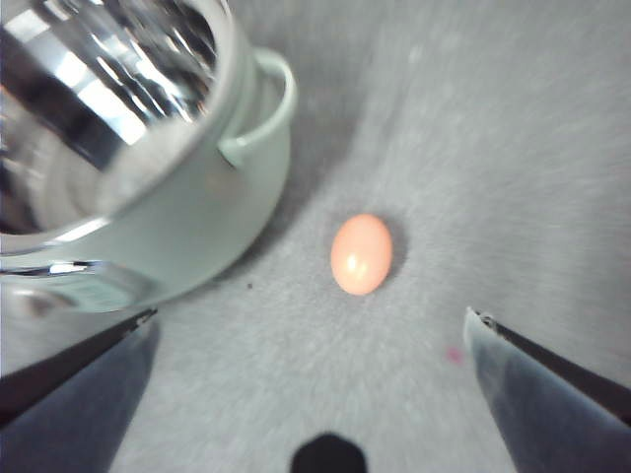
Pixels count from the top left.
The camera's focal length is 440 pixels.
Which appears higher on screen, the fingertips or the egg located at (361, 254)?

In the picture, the egg located at (361, 254) appears higher than the fingertips.

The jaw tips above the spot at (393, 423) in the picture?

Yes.

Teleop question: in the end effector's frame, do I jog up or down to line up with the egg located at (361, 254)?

It's down.

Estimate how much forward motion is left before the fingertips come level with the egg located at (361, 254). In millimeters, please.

161 millimeters forward.

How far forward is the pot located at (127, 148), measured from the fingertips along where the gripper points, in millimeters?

286 millimeters from the fingertips.

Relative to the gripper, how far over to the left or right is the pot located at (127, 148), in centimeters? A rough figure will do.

Something like 17 centimeters left.

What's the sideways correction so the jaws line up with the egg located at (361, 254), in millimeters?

Maybe 26 millimeters right.

